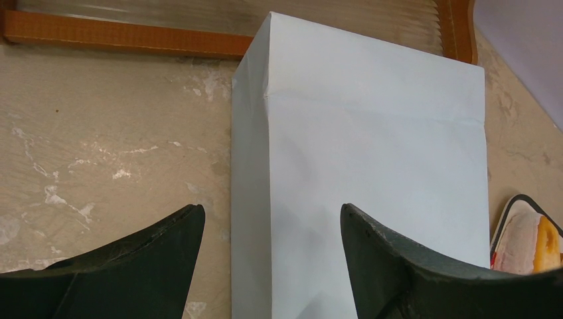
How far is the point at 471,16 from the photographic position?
0.368 metres

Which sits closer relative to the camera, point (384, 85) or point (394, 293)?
point (394, 293)

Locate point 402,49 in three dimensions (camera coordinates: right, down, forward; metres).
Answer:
(0.090, -0.087, 0.219)

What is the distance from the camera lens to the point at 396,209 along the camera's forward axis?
0.212 metres

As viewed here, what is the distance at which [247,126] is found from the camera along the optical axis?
0.734 ft

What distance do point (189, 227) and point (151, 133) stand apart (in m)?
0.155

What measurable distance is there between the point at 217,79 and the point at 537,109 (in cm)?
53.0

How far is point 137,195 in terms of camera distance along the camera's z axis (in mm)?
240

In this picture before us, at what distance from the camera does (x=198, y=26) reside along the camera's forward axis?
271mm

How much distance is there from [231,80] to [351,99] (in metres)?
0.134

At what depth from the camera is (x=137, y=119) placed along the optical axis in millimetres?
246

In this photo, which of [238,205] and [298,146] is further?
[238,205]

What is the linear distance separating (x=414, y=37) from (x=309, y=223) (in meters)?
0.327

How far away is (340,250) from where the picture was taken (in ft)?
0.629

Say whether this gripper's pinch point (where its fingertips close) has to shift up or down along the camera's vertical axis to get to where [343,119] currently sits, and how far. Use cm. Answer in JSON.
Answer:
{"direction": "up", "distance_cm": 5.4}

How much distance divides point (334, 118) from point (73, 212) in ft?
0.703

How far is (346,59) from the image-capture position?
0.652ft

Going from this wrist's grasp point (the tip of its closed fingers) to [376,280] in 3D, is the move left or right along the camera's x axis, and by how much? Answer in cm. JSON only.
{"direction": "right", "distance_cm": 3.7}

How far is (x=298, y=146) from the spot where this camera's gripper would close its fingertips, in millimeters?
52

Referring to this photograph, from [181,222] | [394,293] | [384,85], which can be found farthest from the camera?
[384,85]

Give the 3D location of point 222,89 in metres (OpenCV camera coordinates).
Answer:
(-0.061, -0.071, 0.276)

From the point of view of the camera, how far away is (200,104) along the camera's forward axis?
267 millimetres

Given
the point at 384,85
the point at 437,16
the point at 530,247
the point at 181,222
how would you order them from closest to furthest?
the point at 181,222 → the point at 384,85 → the point at 530,247 → the point at 437,16

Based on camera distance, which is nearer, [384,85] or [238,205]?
[384,85]

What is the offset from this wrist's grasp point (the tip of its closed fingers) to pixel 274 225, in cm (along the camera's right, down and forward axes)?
(0.1, 1.4, 2.4)

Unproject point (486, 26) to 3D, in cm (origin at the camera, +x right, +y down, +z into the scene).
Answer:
(31.5, -21.2, 44.2)

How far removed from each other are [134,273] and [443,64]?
261 millimetres
